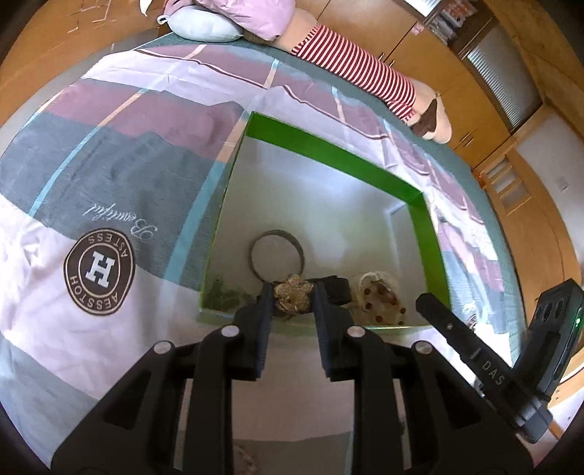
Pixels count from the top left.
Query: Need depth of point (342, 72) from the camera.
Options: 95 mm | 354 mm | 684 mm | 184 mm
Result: 684 mm
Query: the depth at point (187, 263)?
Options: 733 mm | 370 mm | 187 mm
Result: 187 mm
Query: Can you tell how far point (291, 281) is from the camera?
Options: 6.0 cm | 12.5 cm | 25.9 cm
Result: 12.5 cm
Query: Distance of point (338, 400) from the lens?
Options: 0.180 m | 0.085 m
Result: 0.180 m
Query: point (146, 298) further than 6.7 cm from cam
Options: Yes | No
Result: Yes
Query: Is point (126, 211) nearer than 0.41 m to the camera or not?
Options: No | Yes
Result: Yes
